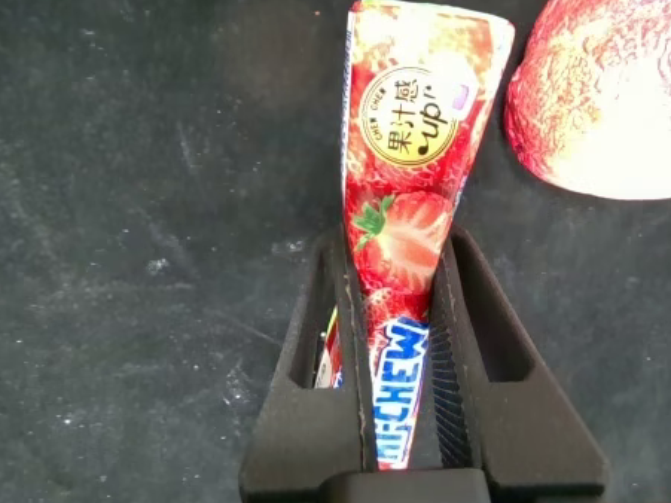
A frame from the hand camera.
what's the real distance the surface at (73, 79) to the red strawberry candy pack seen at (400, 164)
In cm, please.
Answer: 8.6 centimetres.
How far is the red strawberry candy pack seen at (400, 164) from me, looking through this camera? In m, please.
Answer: 0.087 metres.
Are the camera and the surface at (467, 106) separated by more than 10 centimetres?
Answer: No.
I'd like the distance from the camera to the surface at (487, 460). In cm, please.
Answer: 6.5 centimetres.
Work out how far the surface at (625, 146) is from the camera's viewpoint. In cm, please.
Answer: 11.9 centimetres.
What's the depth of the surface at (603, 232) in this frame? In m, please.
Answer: 0.186 metres.
